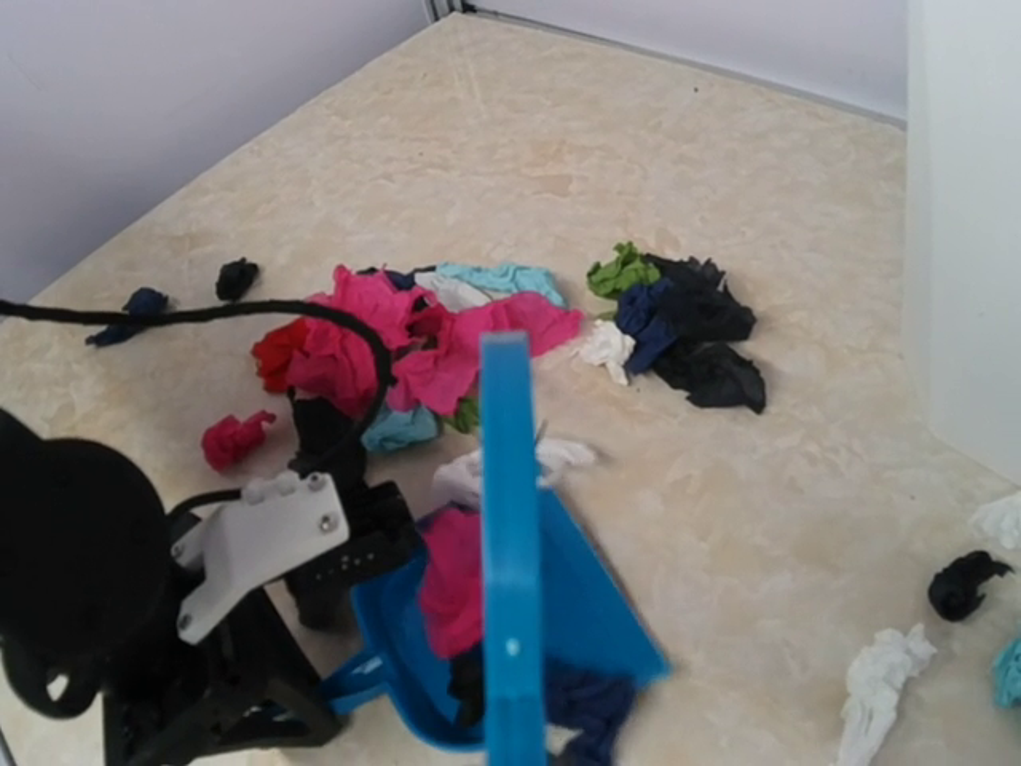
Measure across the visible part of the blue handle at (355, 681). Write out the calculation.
Real size: about 1.9 cm
Opposite edges: (345, 666), (368, 700)
Size in pixels = sqrt((368 - 345)^2 + (700 - 666)^2) = 41 px
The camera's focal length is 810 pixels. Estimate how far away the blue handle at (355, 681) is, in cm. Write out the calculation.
Depth = focal length * real size / size in pixels = 810 * 1.9 / 41 = 37.5 cm
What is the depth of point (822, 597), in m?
0.350
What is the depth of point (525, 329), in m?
0.486
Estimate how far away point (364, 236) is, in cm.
61.0
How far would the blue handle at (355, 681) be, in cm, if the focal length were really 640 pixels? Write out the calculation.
Depth = focal length * real size / size in pixels = 640 * 1.9 / 41 = 29.7 cm
